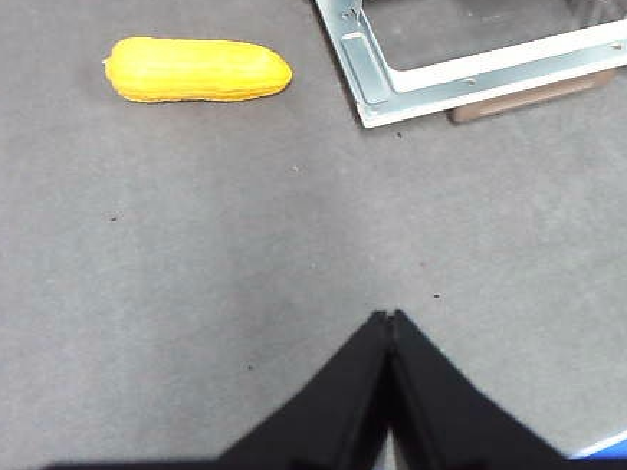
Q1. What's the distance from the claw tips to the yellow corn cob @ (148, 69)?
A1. The yellow corn cob @ (148, 69) lies roughly 419 millimeters from the fingertips.

